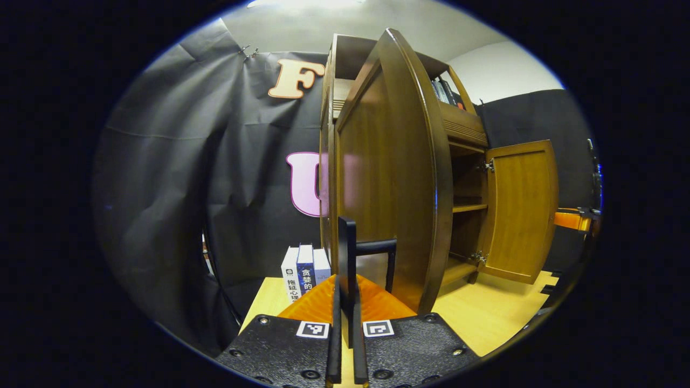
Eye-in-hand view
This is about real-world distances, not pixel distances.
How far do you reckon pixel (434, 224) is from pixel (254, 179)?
25 inches
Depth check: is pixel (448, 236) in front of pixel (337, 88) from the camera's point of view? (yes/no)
yes
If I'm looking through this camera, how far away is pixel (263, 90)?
22 inches
